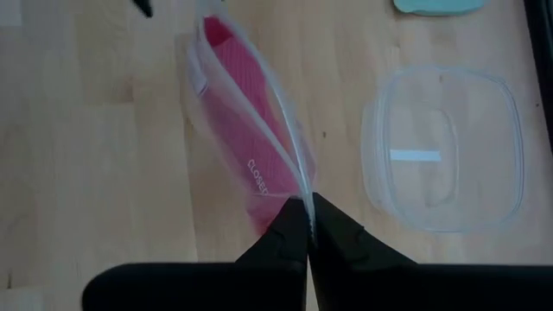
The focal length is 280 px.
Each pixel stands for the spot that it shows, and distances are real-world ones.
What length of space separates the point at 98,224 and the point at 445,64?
0.424 m

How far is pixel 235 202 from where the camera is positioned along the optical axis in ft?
0.917

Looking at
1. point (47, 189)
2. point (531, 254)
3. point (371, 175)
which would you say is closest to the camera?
point (47, 189)

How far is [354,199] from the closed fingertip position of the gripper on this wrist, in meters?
0.214

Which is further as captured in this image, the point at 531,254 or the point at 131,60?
the point at 531,254

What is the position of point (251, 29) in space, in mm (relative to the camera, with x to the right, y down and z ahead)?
(-30, -136, 299)

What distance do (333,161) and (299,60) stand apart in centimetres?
11.7

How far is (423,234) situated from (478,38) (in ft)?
0.880

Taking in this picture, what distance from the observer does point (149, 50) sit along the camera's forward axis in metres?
0.274

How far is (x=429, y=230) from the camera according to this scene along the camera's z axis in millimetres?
326

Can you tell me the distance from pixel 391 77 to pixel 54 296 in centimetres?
40.1

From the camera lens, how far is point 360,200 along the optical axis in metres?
0.310

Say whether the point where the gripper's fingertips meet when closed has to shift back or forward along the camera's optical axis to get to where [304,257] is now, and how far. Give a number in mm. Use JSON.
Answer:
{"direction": "back", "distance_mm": 47}

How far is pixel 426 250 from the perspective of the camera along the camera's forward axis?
0.323 meters

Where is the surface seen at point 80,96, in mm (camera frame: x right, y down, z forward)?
(-183, -56, 257)

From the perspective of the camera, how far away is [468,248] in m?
0.336

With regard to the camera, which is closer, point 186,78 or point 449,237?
point 186,78

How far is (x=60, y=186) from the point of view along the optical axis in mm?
246

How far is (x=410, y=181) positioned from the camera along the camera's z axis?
326mm

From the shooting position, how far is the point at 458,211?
1.107ft

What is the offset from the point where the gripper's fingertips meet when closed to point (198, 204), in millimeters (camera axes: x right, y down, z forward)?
(-89, 27, 162)

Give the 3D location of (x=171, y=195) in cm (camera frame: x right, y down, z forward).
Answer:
(-10.2, 3.6, 26.7)

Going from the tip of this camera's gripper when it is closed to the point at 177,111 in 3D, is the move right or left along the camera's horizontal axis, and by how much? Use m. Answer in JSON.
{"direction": "left", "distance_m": 0.110}

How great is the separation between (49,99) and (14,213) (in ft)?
0.336

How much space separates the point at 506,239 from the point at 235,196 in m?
0.342

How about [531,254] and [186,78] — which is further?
[531,254]

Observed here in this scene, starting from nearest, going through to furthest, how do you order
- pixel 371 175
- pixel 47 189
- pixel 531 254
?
pixel 47 189 < pixel 371 175 < pixel 531 254
